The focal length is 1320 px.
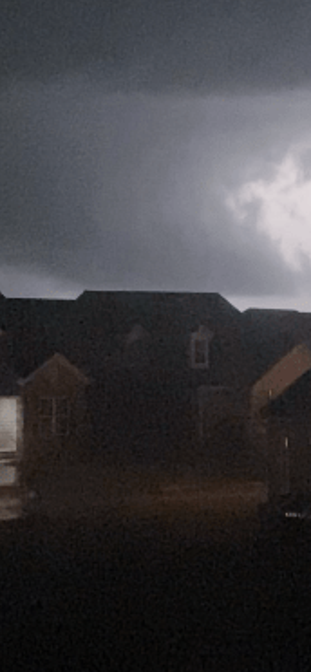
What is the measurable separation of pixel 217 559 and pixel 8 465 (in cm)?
3413

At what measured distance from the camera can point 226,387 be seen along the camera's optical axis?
78.7 metres

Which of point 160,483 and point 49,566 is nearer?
point 49,566

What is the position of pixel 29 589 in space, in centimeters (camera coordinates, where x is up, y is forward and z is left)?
(-497, 2637, 247)

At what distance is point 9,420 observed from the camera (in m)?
68.0

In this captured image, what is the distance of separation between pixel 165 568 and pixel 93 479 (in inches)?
1111

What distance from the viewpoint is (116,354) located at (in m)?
80.1

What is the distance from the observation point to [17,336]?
77902 mm

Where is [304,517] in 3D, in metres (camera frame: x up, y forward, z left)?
(-5.15, 38.04, -4.24)

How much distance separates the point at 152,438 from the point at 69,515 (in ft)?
115

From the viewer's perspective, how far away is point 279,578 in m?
29.6

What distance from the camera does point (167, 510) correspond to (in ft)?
144

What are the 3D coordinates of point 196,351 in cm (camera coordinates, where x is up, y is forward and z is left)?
(-92, 7973, -245)

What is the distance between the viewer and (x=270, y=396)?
7904cm

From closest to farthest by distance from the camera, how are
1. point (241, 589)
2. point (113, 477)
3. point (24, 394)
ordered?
point (241, 589), point (113, 477), point (24, 394)

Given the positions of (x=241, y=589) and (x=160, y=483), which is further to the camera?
(x=160, y=483)

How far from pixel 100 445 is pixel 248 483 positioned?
57.8 ft

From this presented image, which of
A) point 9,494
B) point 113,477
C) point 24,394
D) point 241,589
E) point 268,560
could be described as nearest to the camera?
point 241,589

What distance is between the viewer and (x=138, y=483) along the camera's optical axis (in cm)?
5631

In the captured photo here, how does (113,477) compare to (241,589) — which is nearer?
(241,589)

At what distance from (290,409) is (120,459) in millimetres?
20581

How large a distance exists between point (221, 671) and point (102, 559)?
12.3 m

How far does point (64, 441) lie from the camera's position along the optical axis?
2844 inches
